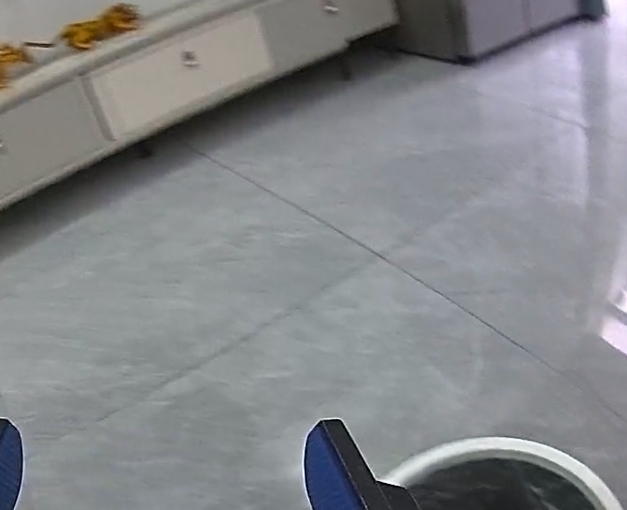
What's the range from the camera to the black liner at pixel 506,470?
About 0.47 m from the camera.
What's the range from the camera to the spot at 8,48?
About 1.46 m from the camera.
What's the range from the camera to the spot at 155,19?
About 1.73 m from the camera.
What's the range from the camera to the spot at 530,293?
About 0.99 m from the camera.
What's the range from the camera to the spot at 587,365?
About 0.84 m from the camera.
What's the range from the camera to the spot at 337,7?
About 1.90 m from the camera.
